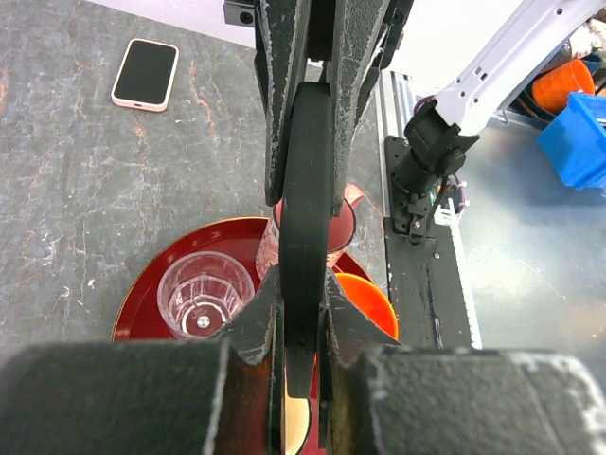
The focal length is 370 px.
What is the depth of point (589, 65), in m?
0.840
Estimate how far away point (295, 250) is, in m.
0.088
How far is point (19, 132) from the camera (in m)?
0.466
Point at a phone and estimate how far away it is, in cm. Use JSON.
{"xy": [145, 74], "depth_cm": 56.7}
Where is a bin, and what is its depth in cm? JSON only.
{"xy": [578, 133], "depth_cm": 69.7}
